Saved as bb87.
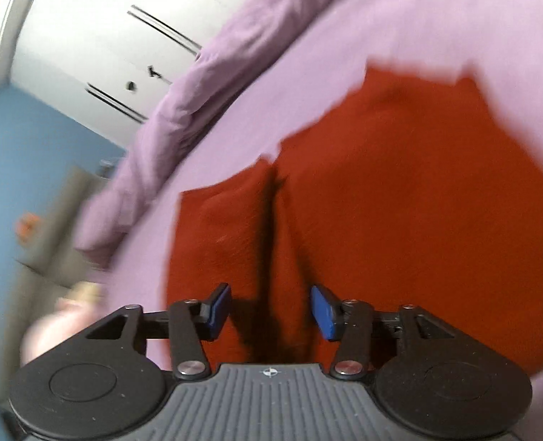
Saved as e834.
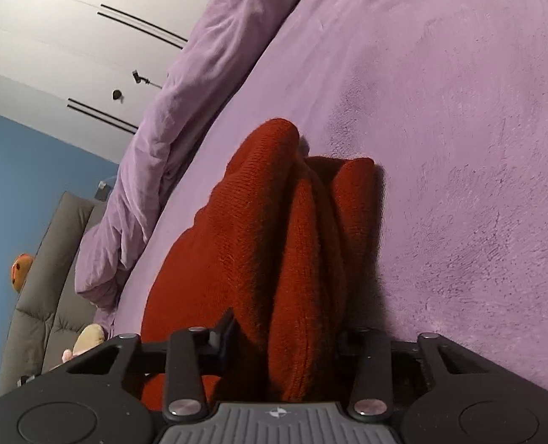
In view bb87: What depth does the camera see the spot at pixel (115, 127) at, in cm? 201.1
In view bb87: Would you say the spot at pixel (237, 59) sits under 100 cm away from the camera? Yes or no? yes
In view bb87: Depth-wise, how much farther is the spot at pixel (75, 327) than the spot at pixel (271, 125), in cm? 17.8
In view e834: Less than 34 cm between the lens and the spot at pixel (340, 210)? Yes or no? yes
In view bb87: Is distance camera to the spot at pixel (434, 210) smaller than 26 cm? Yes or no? yes
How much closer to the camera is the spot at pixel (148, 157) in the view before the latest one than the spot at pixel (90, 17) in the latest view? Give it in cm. 70.1
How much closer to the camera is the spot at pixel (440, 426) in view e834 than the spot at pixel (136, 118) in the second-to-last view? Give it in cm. 194.1
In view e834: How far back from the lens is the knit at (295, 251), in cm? 11.3
